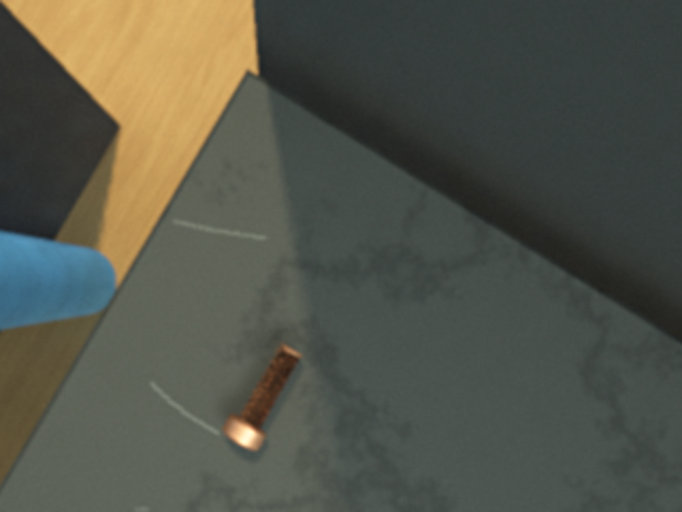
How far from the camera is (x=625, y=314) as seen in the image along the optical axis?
0.349 m

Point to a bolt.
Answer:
(263, 402)

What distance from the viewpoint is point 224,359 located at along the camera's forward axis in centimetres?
33.6

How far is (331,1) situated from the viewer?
288 millimetres

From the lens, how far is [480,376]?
1.128 feet

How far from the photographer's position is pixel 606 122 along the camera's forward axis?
254 mm

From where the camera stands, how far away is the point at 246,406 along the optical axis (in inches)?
12.89

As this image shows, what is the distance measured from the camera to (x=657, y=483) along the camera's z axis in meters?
0.348
